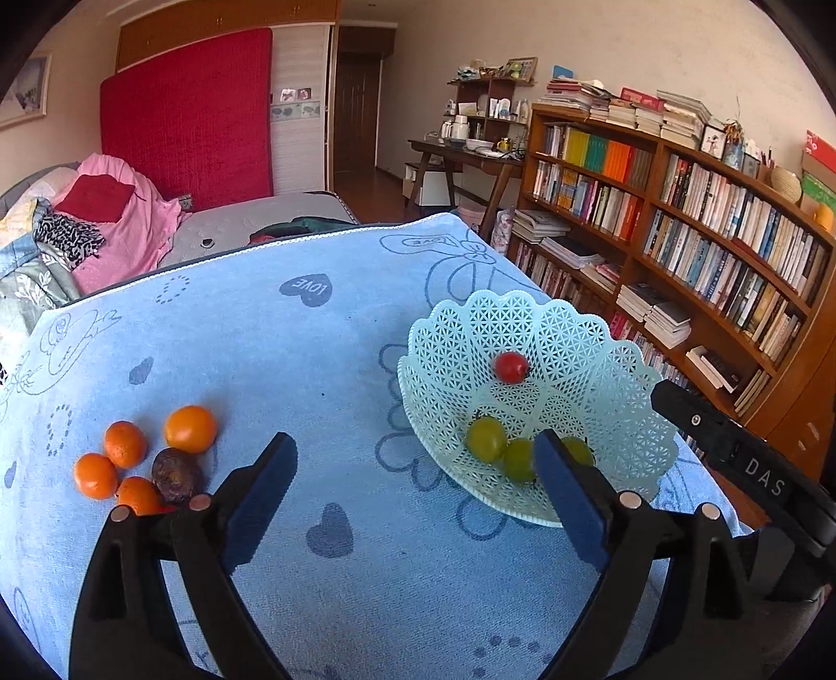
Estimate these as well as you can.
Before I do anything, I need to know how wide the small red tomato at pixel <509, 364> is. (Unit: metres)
0.029
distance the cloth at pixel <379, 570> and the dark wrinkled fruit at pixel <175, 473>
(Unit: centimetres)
14.7
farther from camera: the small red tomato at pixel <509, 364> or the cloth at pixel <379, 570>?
small red tomato
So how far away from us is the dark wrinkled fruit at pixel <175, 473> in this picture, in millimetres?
159
